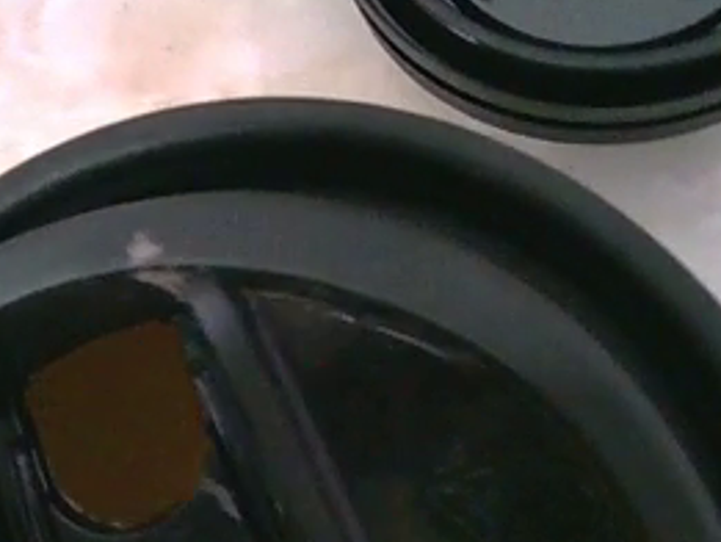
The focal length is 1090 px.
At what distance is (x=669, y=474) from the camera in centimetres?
7.8

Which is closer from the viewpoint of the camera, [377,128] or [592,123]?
[377,128]

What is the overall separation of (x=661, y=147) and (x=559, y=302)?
0.113 metres

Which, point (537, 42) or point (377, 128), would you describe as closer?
point (377, 128)

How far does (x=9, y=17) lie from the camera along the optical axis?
214mm

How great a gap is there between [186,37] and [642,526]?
153 mm

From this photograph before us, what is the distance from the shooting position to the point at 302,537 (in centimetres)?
8.2

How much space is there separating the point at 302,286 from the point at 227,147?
15 millimetres

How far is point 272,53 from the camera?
0.204 m

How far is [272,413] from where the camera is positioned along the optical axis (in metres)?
0.081

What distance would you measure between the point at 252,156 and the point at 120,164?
0.011 m

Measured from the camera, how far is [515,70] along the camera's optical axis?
0.537 ft

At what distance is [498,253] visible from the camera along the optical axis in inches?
3.32

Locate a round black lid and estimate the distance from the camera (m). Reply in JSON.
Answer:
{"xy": [564, 471], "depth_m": 0.081}

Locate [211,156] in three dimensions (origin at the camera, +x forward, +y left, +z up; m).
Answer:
(0.089, 0.012, 0.009)

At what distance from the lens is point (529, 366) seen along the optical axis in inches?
3.09

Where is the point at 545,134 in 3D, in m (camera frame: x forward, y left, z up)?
(0.173, -0.028, 0.021)
